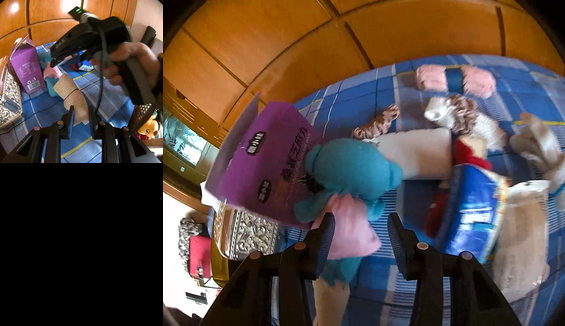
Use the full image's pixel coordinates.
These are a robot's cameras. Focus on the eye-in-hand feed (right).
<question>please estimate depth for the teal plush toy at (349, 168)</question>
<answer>12.9 cm from the camera.</answer>
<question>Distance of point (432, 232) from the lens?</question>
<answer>Its depth is about 10.6 cm.</answer>
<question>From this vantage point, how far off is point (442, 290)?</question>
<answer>4.4 cm or so.</answer>
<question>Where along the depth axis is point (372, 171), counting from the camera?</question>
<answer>Point (372, 171) sits about 13.1 cm away.</answer>
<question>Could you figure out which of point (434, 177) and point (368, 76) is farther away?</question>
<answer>Point (368, 76) sits farther back.</answer>
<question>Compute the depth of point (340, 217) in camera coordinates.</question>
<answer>Point (340, 217) sits about 12.0 cm away.</answer>
